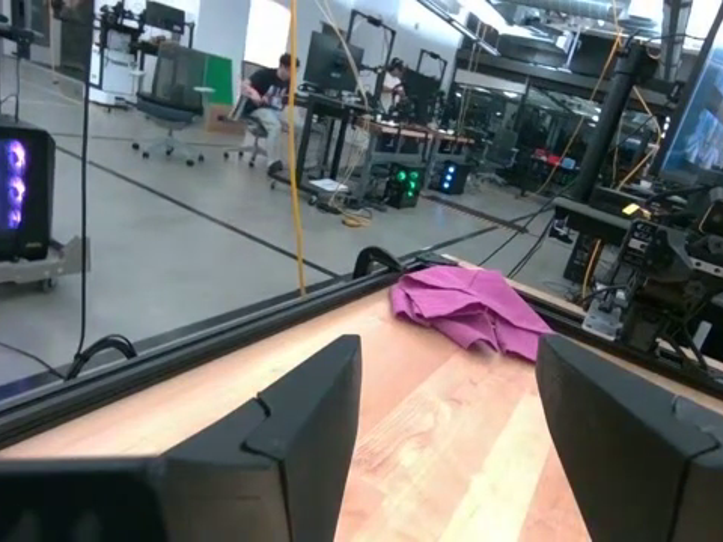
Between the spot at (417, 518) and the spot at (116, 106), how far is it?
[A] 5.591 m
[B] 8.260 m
A
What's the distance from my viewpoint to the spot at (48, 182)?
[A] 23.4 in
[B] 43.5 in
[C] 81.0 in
C
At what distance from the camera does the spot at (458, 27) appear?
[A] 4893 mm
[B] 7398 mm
A
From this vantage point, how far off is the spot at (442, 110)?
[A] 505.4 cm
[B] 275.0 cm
A
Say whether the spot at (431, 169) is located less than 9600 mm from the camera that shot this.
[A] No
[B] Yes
B
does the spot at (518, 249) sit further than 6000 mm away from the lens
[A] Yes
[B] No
B
